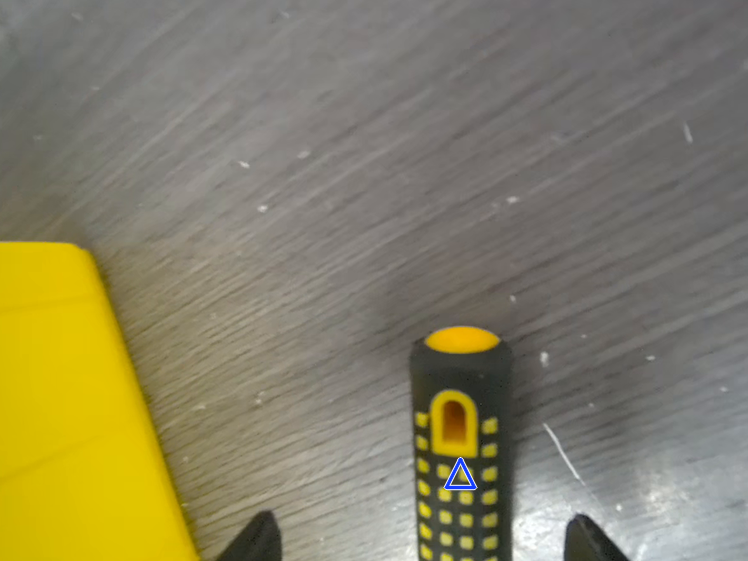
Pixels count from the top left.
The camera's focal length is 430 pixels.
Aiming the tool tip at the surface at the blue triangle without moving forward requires 0.007 meters right and 0.005 meters up.
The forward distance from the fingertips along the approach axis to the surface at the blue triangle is 0.010 meters.
